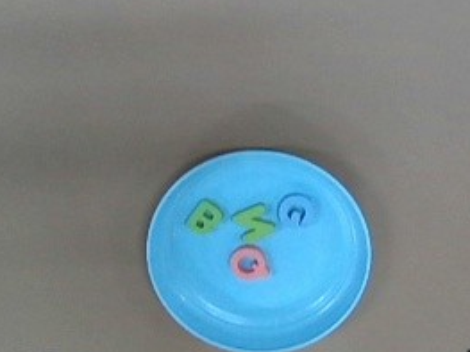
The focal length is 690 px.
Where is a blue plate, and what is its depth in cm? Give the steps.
Location: (258, 247)
Endpoints: (147, 251), (370, 251)
Size in the image = 370 - 147 = 223 px
Actual size ≈ 19.8 cm
Distance = focal length * actual size / size in the image = 690 * 19.8 / 223 = 61.3 cm
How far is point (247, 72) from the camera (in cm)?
59.3
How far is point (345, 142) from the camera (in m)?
0.61
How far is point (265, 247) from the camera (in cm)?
62.8
